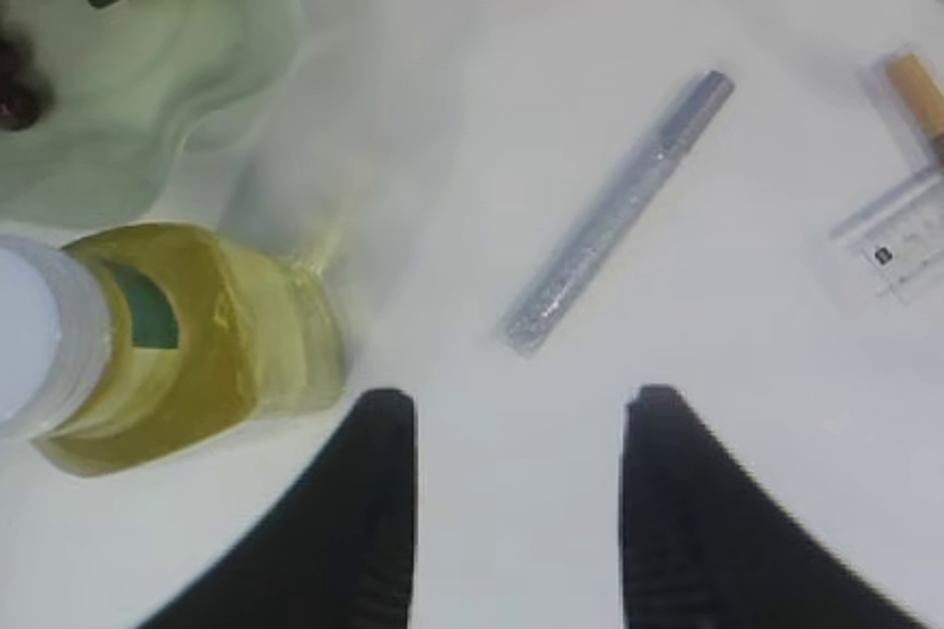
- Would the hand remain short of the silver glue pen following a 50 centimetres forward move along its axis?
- no
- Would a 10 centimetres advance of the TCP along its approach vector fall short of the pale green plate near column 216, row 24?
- yes
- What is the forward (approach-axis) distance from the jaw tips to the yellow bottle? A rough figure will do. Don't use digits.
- ten centimetres
